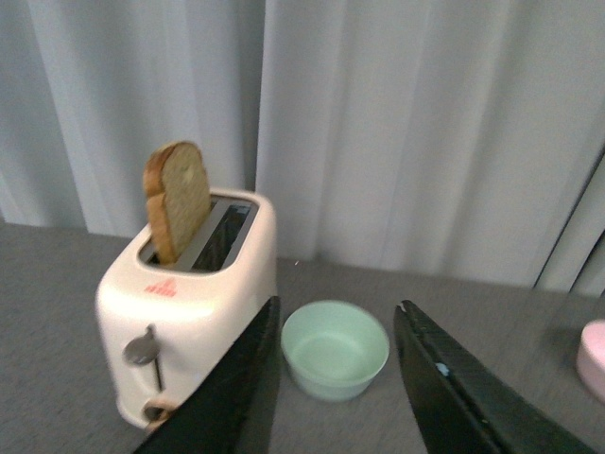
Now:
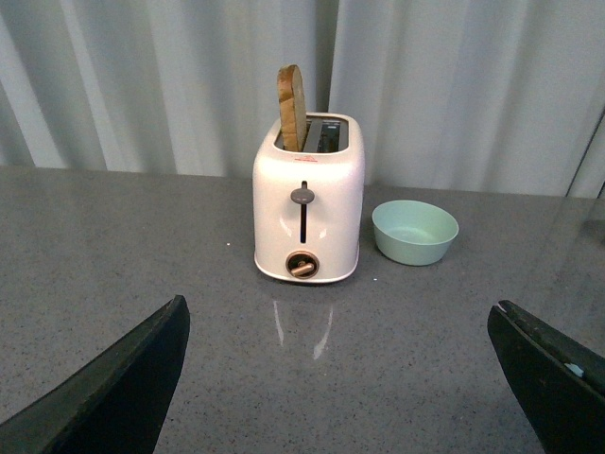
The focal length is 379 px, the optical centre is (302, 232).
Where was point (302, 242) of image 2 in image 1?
[160, 393]
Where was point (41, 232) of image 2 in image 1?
out of view
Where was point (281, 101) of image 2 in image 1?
[148, 197]
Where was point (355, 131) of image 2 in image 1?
[260, 227]
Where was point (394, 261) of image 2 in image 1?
[304, 392]
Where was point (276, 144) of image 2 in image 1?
[141, 253]
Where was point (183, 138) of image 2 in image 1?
[89, 194]
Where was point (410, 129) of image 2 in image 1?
[354, 202]
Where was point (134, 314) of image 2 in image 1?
out of view
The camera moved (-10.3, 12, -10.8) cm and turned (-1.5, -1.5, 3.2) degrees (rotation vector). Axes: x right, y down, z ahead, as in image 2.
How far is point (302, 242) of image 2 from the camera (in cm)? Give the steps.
Same point in image 1: (160, 393)
Lens distortion: small
With the camera's turn undone = (160, 393) rotated by (1.5, 1.5, -3.2) degrees = (181, 387)
Disparity in y = 387 − 242 = 145 px
Pixels from centre = 387 − 232 = 155 px
Depth = (focal length × move down − pixels from centre × move ahead) / disparity = (379 × 12 − 155 × (-10.8)) / 145 = (4548 − (-1674)) / 145 = 6222 / 145 = 42.9 cm
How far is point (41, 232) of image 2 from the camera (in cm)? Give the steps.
Same point in image 1: out of view, so can't triangulate
Depth by eye ≈ 58.0 cm
